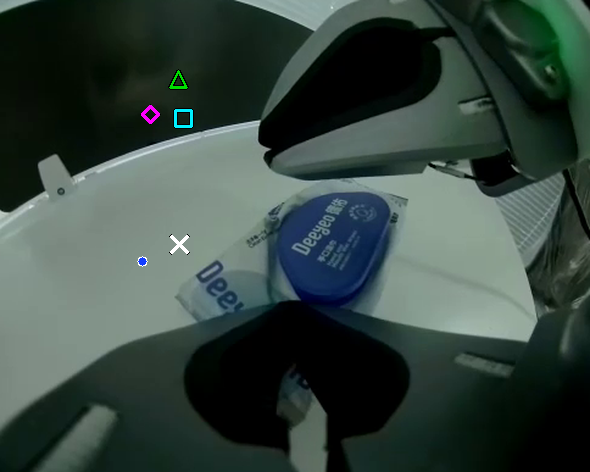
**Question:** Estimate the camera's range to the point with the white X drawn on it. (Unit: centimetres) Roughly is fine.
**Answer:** 15

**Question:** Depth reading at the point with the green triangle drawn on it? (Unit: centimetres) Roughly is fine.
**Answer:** 20

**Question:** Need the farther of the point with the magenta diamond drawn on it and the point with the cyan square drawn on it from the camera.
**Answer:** point with the cyan square drawn on it

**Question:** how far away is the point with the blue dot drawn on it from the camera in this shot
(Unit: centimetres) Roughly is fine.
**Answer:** 13

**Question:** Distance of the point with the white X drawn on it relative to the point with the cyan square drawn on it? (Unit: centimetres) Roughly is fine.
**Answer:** 25

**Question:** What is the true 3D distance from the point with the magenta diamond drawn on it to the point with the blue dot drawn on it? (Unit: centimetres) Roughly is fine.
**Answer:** 24

